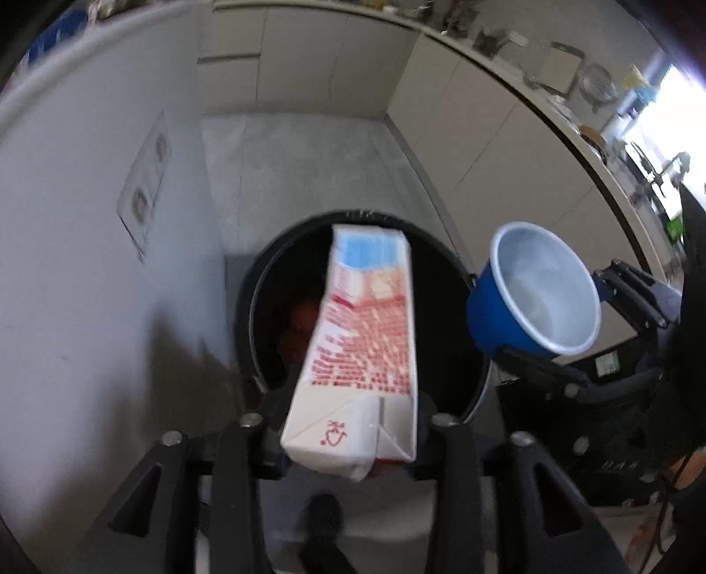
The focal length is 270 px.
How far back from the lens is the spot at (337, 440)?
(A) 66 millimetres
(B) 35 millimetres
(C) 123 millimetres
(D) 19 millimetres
A
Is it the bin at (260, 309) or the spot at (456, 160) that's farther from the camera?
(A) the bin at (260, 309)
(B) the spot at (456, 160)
B
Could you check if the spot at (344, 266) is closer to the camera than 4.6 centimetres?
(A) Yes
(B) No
B
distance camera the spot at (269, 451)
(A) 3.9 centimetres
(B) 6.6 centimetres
B
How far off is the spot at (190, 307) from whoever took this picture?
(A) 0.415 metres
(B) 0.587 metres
A
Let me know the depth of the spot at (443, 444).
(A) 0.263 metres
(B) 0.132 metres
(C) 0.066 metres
C
